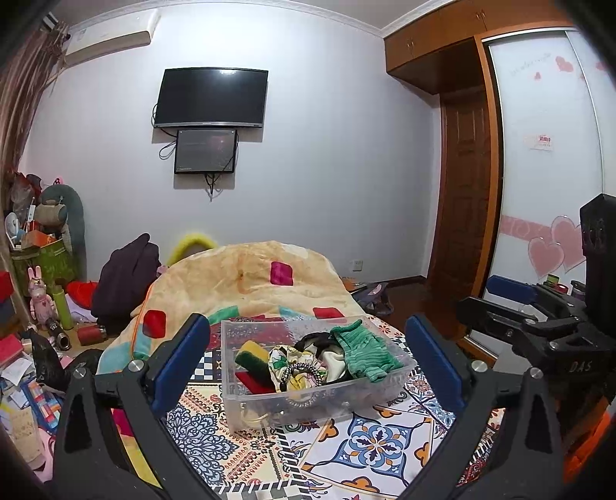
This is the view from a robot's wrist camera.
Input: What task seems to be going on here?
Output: The gripper seems to be picking up or sorting cloth items in a container on a bed.
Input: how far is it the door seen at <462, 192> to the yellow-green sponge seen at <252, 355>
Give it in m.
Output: about 2.236 m
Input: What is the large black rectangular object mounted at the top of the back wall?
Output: A flat-screen television
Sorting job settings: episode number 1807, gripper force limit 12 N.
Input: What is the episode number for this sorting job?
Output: The episode number is 1807.
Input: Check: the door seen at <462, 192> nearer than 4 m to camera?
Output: yes
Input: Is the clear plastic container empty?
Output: No, there are several soft items inside it.
